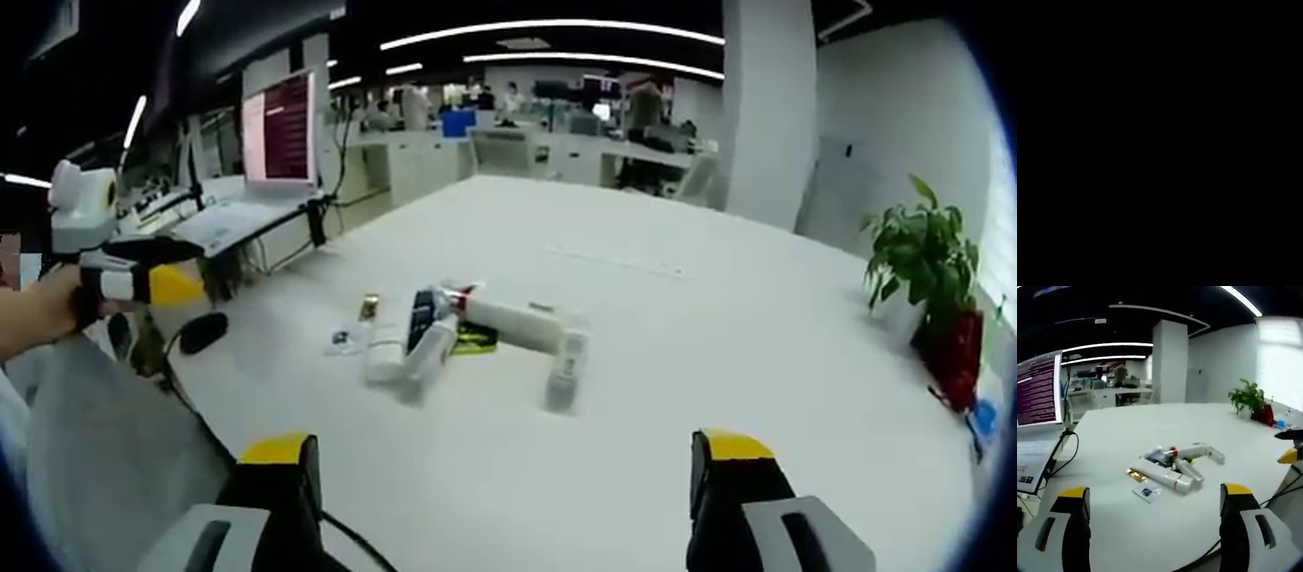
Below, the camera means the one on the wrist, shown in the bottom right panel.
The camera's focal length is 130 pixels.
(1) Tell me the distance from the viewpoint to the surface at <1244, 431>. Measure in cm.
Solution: Roughly 69.2 centimetres
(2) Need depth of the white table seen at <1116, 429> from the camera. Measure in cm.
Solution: Roughly 66.1 centimetres
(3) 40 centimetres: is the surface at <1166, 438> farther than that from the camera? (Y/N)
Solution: Y
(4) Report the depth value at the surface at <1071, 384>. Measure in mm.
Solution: Roughly 4412 millimetres
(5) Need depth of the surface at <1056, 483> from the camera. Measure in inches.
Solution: Roughly 10.3 inches
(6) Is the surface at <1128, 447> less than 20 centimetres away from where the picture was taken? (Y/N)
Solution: N
